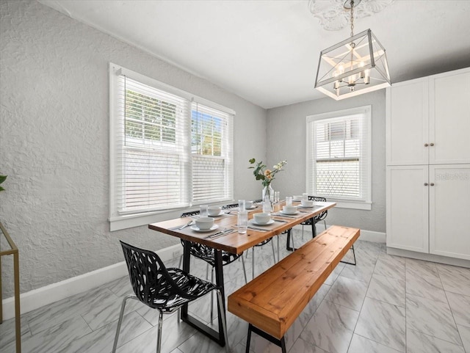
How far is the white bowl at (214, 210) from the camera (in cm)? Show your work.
Endpoints: (207, 211), (221, 211)
Actual size ~ 14.1 cm
Size in pixels = 221 - 207 = 14 px
Focal length ~ 220 px
Depth = focal length * actual size / size in pixels = 220 * 14.1 / 14 = 221.6 cm
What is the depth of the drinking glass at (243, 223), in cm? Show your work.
Endpoints: (242, 210), (242, 234)
Actual size ~ 17.2 cm
Size in pixels = 234 - 210 = 24 px
Depth = focal length * actual size / size in pixels = 220 * 17.2 / 24 = 157.7 cm
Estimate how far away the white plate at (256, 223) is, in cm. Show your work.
Endpoints: (249, 222), (274, 222)
Actual size ~ 20.8 cm
Size in pixels = 274 - 249 = 25 px
Depth = focal length * actual size / size in pixels = 220 * 20.8 / 25 = 183.0 cm
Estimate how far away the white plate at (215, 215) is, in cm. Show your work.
Endpoints: (207, 214), (224, 213)
Actual size ~ 17.0 cm
Size in pixels = sqrt((224 - 207)**2 + (214 - 213)**2) = 17 px
Depth = focal length * actual size / size in pixels = 220 * 17.0 / 17 = 220.0 cm
